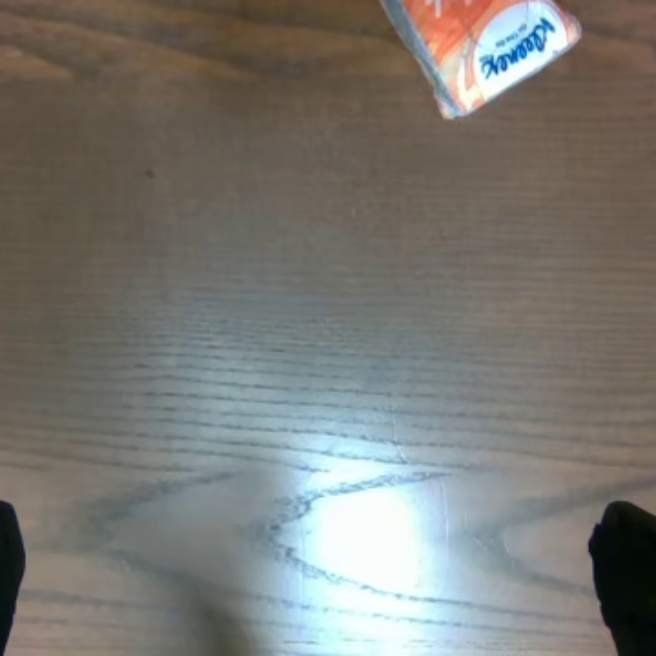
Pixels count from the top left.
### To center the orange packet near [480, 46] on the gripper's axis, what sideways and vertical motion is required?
Go 64 mm right and 70 mm up.

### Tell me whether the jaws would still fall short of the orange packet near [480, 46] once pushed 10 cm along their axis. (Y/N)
Y.

